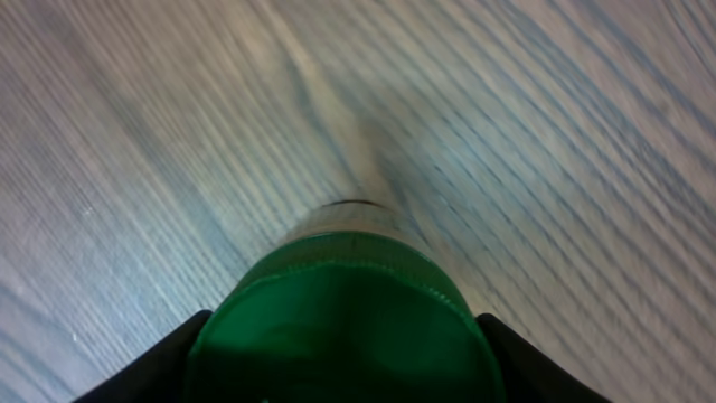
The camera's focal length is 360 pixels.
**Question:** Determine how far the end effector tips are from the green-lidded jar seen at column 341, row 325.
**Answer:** Around 27 mm

